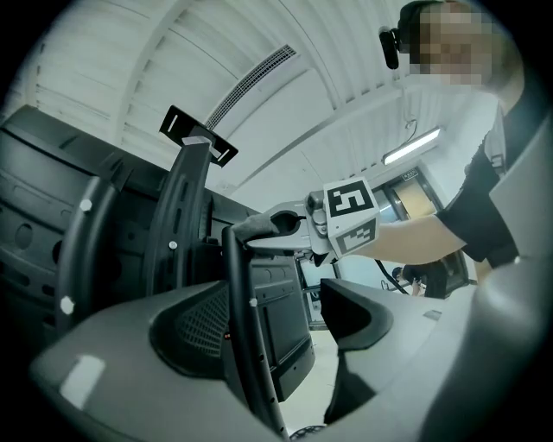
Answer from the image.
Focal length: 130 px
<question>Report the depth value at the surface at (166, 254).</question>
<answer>around 5.9 inches</answer>
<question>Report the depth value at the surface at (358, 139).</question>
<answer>around 65.2 inches</answer>
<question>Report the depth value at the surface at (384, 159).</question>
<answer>around 57.8 inches</answer>
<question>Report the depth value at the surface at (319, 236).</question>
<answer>around 6.8 inches</answer>
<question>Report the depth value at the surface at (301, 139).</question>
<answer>around 54.2 inches</answer>
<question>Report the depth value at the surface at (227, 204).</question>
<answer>around 17.7 inches</answer>
